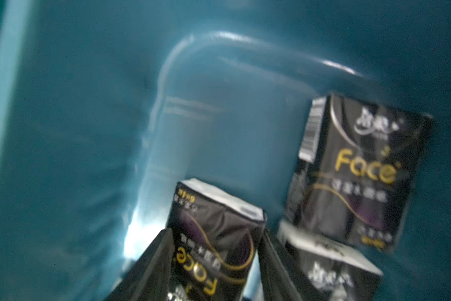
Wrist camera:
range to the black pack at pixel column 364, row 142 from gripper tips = 9.1cm
